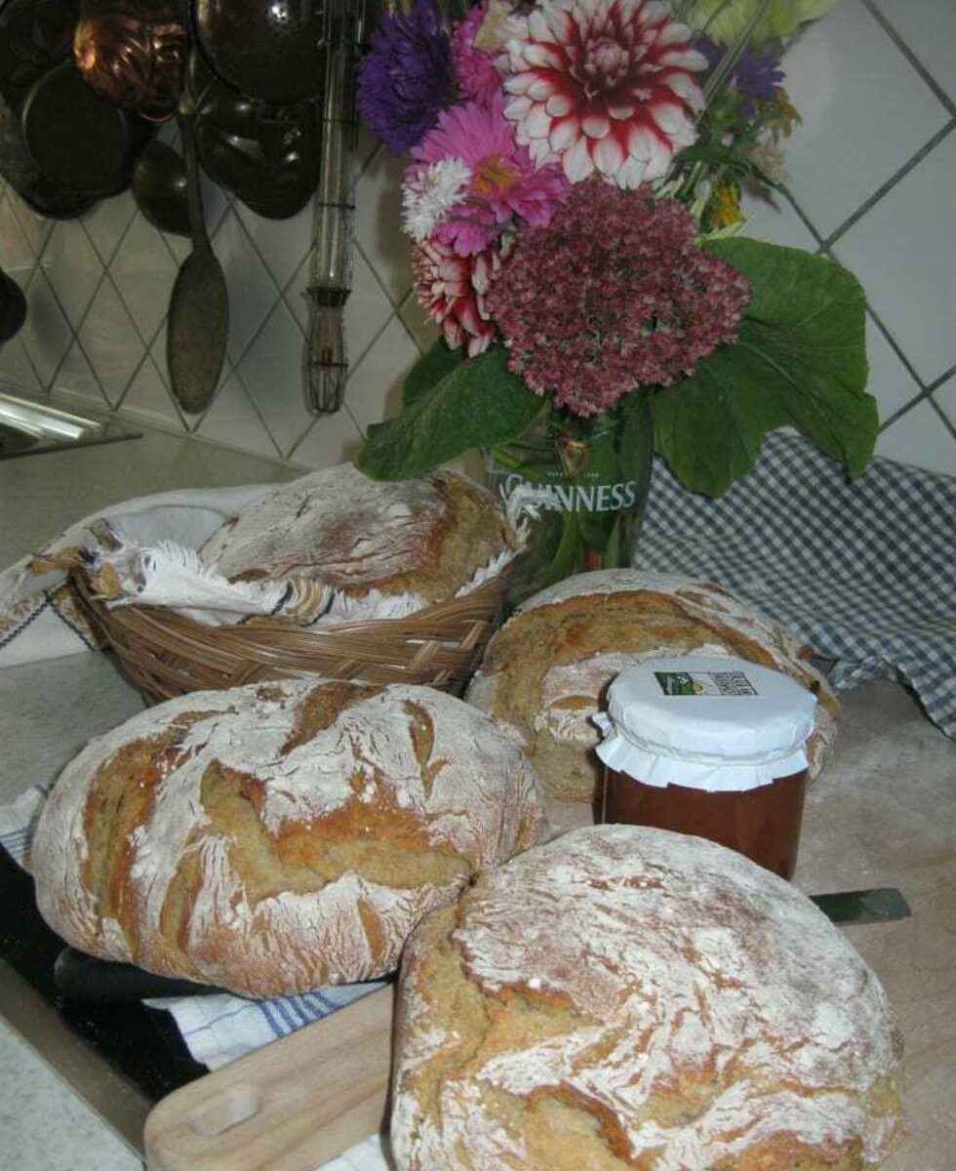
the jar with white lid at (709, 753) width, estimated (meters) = 0.085
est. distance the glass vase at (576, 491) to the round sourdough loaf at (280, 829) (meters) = 0.316
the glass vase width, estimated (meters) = 0.095
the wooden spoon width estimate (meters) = 0.052
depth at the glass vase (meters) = 0.996
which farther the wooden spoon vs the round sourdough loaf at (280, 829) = wooden spoon
